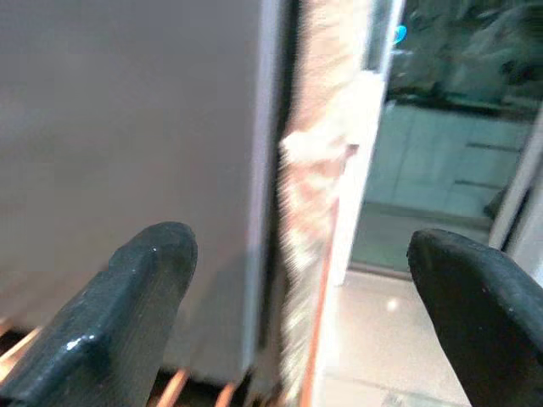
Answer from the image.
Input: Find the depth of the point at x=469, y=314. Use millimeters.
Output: About 72 mm.
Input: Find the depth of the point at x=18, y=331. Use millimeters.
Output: About 357 mm.
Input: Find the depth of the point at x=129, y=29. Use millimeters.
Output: About 195 mm.
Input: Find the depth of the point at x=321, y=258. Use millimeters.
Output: About 263 mm.
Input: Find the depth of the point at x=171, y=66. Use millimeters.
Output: About 199 mm.
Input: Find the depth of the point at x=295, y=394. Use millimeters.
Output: About 294 mm.
